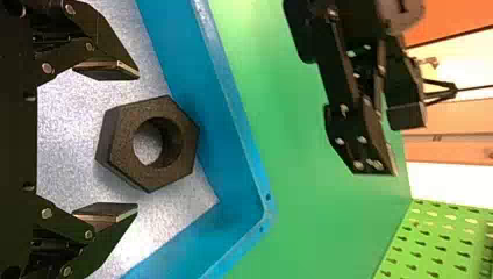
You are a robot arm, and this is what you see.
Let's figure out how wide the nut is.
9.6 cm

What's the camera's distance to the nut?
25.4 cm

